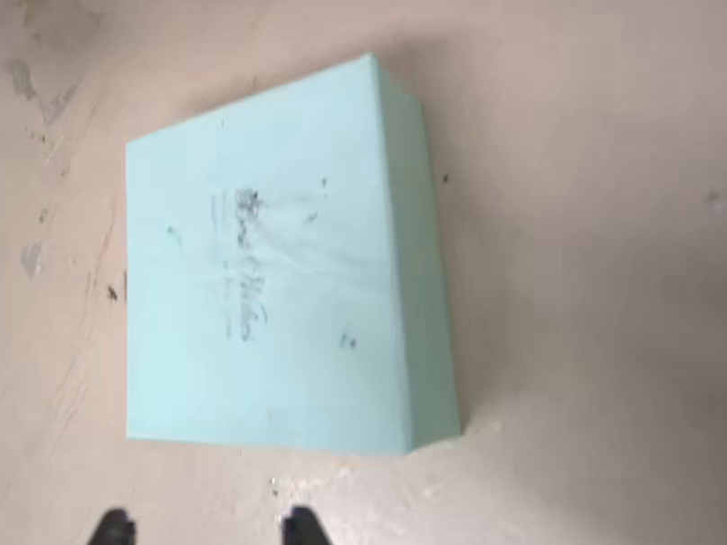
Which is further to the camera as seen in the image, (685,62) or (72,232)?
(72,232)

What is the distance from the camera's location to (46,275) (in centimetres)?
26.1

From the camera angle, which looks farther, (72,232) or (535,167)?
(72,232)

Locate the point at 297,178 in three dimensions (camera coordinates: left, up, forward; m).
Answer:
(0.019, 0.024, 0.168)

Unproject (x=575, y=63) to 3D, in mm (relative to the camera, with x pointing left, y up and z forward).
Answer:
(-53, 52, 174)

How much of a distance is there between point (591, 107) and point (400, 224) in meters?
0.057

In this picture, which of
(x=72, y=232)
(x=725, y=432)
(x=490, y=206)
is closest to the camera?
(x=725, y=432)

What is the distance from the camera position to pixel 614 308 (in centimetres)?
16.7

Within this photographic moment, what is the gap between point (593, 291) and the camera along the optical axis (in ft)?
0.555

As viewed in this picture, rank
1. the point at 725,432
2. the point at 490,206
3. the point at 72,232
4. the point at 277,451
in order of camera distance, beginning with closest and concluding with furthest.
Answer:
the point at 725,432 → the point at 490,206 → the point at 277,451 → the point at 72,232

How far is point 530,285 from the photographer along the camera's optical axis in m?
0.175

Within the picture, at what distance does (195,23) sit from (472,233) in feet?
0.454

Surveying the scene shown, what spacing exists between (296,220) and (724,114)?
3.93 inches

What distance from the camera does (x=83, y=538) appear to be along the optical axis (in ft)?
0.773

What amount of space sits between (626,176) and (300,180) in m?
0.079

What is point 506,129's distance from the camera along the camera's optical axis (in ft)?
0.592

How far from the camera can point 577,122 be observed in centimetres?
17.3

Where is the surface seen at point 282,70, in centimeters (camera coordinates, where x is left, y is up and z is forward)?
(2.9, 6.8, 21.4)

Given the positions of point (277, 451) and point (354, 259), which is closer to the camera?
point (354, 259)

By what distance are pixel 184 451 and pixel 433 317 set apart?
106 mm

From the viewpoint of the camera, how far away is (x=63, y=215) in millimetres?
260

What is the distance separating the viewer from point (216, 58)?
8.97 inches

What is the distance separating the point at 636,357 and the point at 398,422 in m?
0.057
